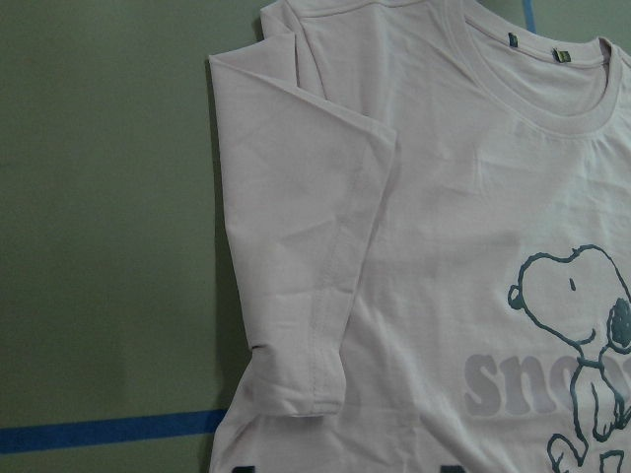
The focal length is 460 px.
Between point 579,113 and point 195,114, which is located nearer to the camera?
point 195,114

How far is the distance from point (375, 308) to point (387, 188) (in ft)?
0.24

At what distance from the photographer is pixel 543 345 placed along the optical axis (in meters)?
0.30

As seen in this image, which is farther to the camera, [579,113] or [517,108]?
[579,113]

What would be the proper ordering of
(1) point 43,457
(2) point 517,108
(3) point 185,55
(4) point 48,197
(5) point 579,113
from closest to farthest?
(1) point 43,457 < (4) point 48,197 < (3) point 185,55 < (2) point 517,108 < (5) point 579,113

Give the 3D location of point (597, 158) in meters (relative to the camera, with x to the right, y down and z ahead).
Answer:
(0.225, -0.065, 0.365)

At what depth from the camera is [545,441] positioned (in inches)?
11.15

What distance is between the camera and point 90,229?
0.22 m

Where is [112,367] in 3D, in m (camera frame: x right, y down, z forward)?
(-0.091, 0.058, 0.206)

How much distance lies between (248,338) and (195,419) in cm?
4.4

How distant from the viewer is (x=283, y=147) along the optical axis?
0.863 ft

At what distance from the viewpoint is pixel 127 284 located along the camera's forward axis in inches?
8.53

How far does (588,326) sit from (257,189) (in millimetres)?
249

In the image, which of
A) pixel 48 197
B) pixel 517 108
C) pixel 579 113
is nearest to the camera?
pixel 48 197

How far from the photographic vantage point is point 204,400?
0.22m

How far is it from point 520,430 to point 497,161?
177 millimetres

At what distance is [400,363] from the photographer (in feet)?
0.84

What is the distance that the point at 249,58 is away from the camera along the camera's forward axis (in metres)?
0.27

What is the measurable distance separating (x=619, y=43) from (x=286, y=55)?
33.7 cm

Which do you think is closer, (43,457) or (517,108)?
(43,457)

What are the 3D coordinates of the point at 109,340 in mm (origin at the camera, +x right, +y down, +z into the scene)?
(-94, 46, 208)

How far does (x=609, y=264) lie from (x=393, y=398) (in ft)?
0.69

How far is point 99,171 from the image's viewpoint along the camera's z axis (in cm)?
22.4
